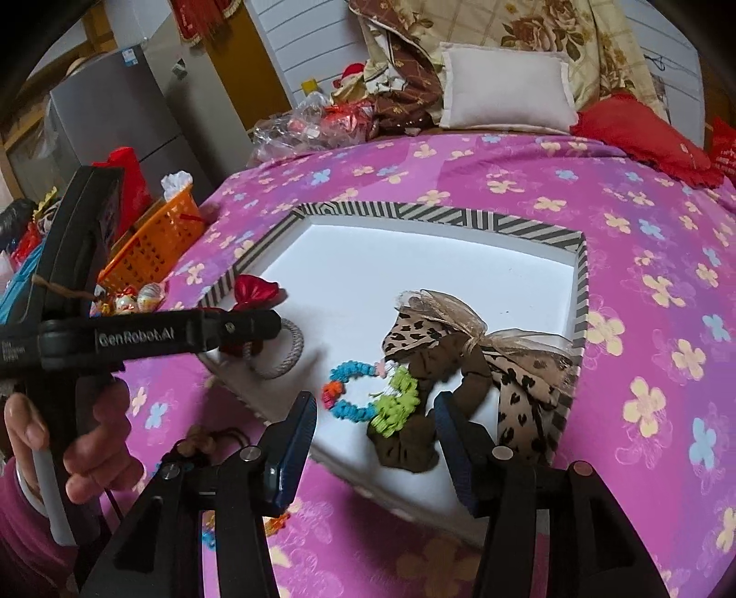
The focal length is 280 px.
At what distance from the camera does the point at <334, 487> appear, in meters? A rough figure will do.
Somewhere near 0.15m.
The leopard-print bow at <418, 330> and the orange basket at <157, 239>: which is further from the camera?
That would be the orange basket.
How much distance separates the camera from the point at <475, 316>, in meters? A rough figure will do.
It's roughly 0.16m from the lens.
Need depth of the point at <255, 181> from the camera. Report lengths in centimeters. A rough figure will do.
Approximately 64cm.
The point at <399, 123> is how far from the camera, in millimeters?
Maybe 673mm.
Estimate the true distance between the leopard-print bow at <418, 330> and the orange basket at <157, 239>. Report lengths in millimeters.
It comes to 567mm.
